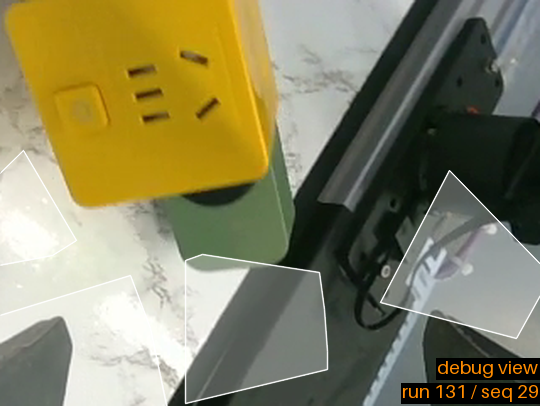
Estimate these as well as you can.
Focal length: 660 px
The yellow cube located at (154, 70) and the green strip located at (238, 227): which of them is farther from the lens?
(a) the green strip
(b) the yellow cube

(a) the green strip

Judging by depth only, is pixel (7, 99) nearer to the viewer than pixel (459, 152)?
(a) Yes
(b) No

(a) Yes

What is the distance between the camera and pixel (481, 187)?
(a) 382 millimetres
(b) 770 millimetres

(a) 382 millimetres

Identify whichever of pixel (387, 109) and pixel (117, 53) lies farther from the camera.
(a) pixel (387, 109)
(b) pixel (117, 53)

(a) pixel (387, 109)

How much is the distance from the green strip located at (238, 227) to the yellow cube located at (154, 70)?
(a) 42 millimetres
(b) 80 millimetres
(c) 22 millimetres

(b) 80 millimetres

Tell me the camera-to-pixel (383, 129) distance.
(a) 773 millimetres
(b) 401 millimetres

(b) 401 millimetres

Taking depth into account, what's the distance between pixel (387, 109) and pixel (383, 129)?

14 millimetres.

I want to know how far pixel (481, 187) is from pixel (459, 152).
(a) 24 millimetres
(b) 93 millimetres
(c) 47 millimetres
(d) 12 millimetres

(a) 24 millimetres

